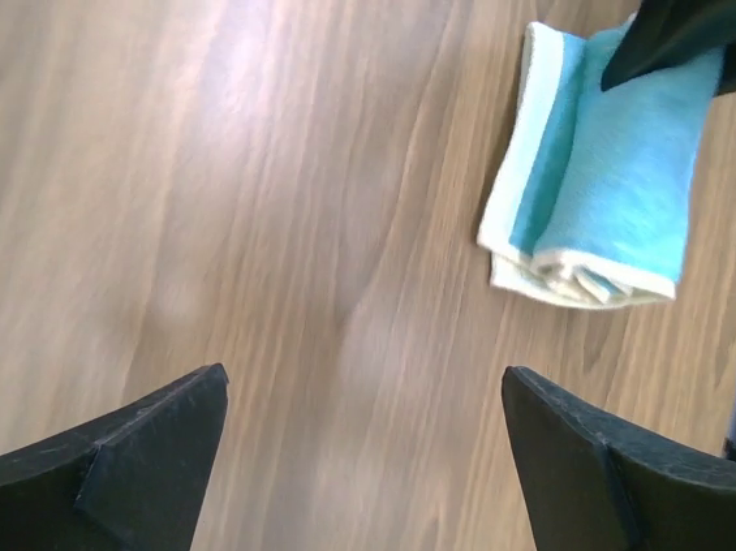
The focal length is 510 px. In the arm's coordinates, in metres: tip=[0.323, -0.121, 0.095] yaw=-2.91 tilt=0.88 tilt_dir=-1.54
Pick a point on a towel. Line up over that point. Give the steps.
Towel: pixel (584, 227)
Spot straight below the gripper: (328, 351)
Offset right in the picture ≈ 0.098 m
Offset up in the picture ≈ 0.051 m
Picture right, in the arm's axes = (cos(yaw), sin(yaw)) = (cos(-2.91), sin(-2.91)) = (-0.973, -0.230)
Picture up, in the arm's axes = (-sin(yaw), cos(yaw)) = (0.230, -0.973)
Move = offset right × picture right + offset up × picture up = 0.098 × (-0.973, -0.230) + 0.051 × (0.230, -0.973) = (-0.084, -0.072) m
Goal = tip + move = (0.323, -0.121) + (-0.084, -0.072) = (0.239, -0.193) m
Length of the move = √((-0.084)² + (-0.072)²) = 0.111 m
Lined up already (within 0.02 m)? 0.111 ≥ 0.02, so no
